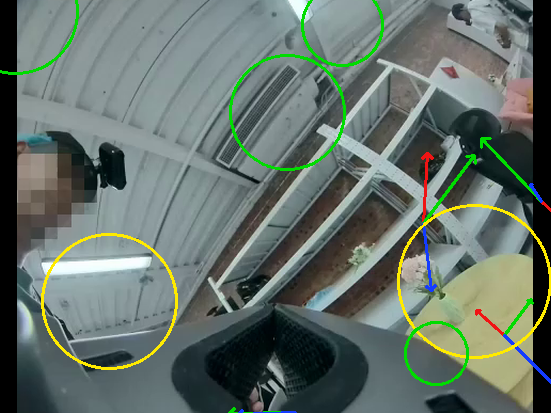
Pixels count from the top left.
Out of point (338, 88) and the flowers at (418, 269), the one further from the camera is point (338, 88).
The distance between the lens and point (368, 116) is 1.41 m.
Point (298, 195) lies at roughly 1.54 m from the camera.
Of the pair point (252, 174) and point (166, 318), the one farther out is point (166, 318).
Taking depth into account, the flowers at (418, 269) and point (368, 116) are 1.58 m apart.
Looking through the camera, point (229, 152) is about 1.63 m away.
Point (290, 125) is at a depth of 1.84 m.
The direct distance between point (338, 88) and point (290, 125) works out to 0.82 m.
